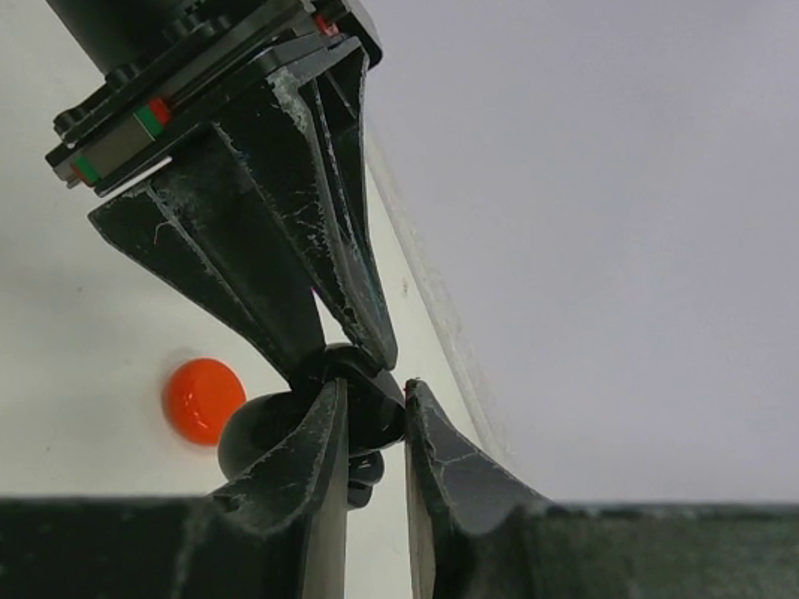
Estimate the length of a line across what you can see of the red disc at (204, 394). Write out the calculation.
Actual size ≈ 4.4 cm
Endpoints: (179, 432), (224, 365)
Apparent size = √((224 - 179)² + (432 - 365)²) = 81 px
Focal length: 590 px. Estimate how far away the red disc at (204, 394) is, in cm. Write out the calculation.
Depth = focal length × actual size / apparent size = 590 × 4.4 / 81 = 32.0 cm
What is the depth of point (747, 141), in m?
0.52
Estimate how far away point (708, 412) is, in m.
0.56
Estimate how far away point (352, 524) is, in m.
0.41
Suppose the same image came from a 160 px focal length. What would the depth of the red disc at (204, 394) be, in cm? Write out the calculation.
Depth = focal length × actual size / apparent size = 160 × 4.4 / 81 = 8.7 cm
